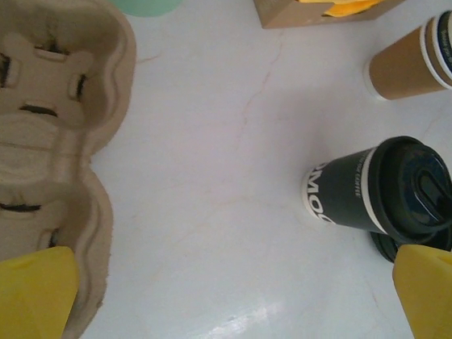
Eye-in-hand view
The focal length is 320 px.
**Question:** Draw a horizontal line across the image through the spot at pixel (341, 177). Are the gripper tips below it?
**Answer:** Yes.

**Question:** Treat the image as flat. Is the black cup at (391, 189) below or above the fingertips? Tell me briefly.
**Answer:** In the image, the black cup at (391, 189) is above the fingertips.

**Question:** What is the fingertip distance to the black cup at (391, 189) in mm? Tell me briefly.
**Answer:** Approximately 193mm.

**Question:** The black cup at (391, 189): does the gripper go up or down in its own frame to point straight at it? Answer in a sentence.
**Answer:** It's down in the gripper's frame.

